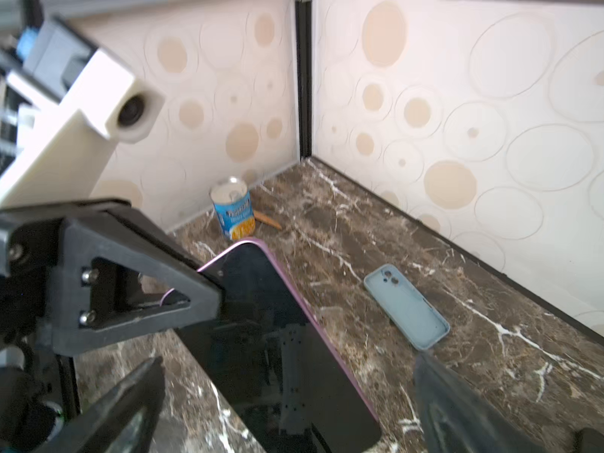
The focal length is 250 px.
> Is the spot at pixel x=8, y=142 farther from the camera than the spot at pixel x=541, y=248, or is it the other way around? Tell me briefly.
The spot at pixel x=541, y=248 is deeper.
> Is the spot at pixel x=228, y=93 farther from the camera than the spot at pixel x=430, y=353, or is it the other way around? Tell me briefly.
The spot at pixel x=228, y=93 is deeper.
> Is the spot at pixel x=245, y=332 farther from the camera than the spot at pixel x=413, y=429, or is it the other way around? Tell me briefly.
The spot at pixel x=413, y=429 is deeper.
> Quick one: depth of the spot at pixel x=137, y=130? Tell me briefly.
About 130 millimetres.
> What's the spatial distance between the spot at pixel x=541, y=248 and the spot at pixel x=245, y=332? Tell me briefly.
Straight line: 573 millimetres.
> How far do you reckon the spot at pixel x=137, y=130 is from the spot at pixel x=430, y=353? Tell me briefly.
My estimate is 485 millimetres.
